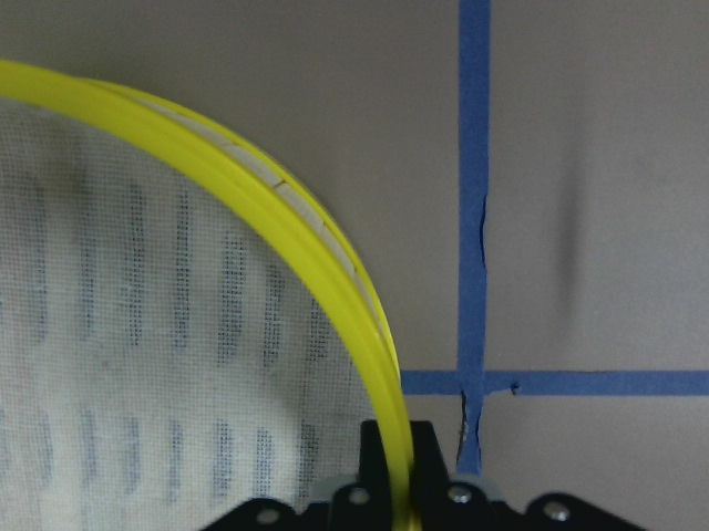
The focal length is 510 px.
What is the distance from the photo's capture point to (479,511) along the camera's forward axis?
0.351ft

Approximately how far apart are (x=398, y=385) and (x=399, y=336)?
0.059 m

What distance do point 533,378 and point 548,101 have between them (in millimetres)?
98

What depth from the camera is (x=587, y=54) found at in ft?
0.535

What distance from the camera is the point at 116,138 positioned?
14.6 cm

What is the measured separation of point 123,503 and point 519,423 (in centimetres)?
14.5

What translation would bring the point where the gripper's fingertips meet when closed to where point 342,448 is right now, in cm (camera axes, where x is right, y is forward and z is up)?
(-1.7, 0.8, -0.1)

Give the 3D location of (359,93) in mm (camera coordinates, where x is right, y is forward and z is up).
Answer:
(-1, 169, 56)

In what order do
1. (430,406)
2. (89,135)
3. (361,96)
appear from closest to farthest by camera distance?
(89,135) → (361,96) → (430,406)

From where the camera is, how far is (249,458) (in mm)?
170

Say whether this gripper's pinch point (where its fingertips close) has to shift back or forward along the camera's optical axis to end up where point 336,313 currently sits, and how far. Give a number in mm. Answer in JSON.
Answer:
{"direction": "back", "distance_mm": 39}

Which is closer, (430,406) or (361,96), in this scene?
(361,96)

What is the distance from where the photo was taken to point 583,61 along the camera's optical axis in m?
0.164

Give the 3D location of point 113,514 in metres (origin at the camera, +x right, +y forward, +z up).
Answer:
(-0.087, 0.178, -0.089)

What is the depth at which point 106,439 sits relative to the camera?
0.174 meters

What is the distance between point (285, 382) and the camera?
0.166m

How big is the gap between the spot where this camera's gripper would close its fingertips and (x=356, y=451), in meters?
0.014

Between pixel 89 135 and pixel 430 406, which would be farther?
pixel 430 406

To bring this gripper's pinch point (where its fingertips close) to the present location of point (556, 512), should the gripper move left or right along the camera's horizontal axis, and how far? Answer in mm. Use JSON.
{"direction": "right", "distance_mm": 29}

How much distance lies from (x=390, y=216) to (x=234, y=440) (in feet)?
0.301

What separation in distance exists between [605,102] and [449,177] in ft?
0.181

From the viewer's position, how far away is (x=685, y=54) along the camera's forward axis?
0.532 ft

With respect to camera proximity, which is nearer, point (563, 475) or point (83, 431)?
point (83, 431)

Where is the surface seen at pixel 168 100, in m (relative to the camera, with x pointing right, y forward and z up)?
(-0.064, 0.171, 0.054)

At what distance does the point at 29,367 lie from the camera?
0.168 meters

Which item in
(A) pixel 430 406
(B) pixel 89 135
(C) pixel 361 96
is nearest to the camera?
(B) pixel 89 135

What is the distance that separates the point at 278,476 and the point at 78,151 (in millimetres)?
120
